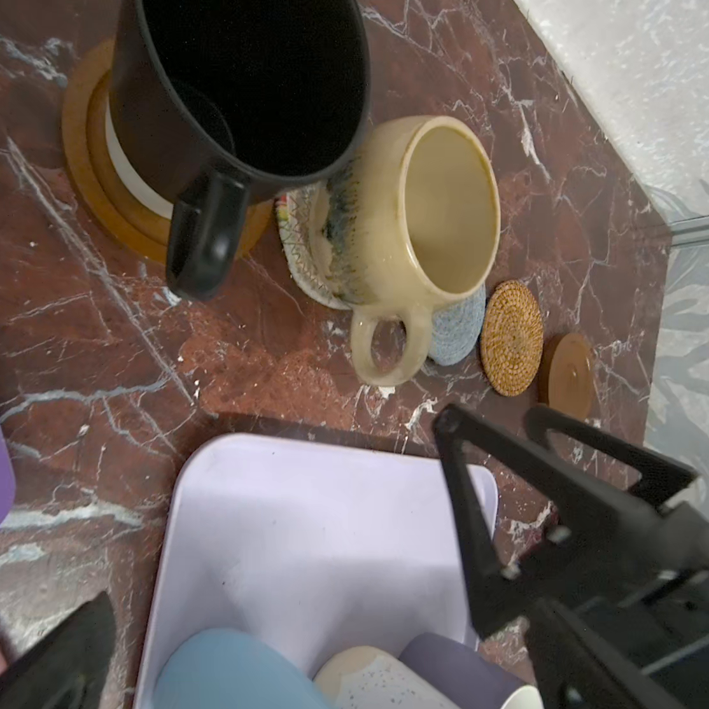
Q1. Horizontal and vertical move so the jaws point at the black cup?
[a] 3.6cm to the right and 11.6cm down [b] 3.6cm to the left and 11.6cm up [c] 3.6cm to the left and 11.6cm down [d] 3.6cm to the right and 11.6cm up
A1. b

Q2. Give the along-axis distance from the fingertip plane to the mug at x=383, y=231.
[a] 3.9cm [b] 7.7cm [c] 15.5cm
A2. c

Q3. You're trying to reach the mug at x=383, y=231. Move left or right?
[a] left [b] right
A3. b

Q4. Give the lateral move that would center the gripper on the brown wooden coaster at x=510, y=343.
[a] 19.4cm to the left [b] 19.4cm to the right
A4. b

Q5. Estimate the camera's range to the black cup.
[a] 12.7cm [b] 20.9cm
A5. b

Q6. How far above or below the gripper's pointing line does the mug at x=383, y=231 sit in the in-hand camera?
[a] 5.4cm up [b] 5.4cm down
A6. a

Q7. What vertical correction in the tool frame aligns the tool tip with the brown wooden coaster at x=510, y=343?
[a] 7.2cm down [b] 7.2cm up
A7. a

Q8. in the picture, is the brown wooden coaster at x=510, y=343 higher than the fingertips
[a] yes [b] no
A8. a

